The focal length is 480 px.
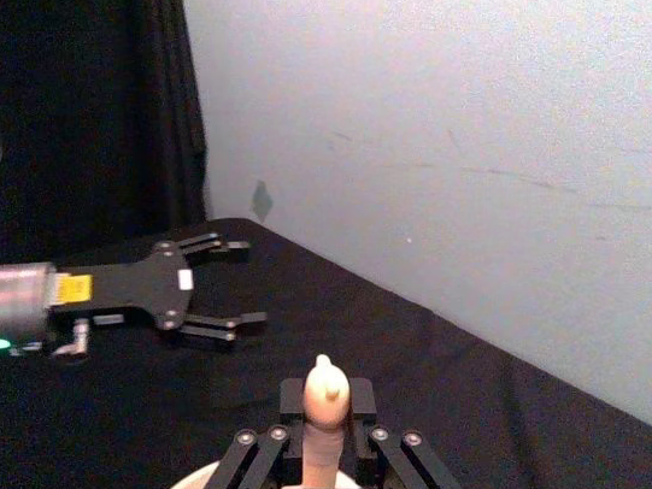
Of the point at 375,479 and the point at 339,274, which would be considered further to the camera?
the point at 339,274

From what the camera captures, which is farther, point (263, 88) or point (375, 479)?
point (263, 88)

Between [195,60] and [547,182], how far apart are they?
69.6 centimetres

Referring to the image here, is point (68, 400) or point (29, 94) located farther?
point (29, 94)

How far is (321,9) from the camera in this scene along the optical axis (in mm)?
578

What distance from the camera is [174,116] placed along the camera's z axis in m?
0.895

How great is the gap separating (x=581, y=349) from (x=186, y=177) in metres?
0.760

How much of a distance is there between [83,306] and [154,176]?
2.214 feet

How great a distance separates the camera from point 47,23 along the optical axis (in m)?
0.764

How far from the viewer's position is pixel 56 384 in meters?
0.435

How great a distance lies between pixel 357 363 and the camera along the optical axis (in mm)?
468

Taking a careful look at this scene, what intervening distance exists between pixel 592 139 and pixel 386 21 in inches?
9.72

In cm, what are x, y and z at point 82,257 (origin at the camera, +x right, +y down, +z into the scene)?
(-38.6, 2.0, 73.2)

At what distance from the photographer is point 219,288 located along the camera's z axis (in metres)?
0.624

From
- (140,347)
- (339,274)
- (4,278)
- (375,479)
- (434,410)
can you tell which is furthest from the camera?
(339,274)

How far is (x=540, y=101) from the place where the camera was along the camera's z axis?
40.3 cm

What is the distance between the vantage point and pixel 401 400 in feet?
1.370

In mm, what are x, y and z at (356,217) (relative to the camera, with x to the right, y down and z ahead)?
(39, -36, 630)

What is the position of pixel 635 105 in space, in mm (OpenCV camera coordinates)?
(224, -101, 351)

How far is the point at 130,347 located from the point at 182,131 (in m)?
0.533

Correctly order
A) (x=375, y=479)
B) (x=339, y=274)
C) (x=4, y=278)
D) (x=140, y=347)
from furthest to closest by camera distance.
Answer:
(x=339, y=274)
(x=140, y=347)
(x=4, y=278)
(x=375, y=479)

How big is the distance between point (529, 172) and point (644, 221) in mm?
97

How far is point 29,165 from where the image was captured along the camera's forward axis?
31.62 inches
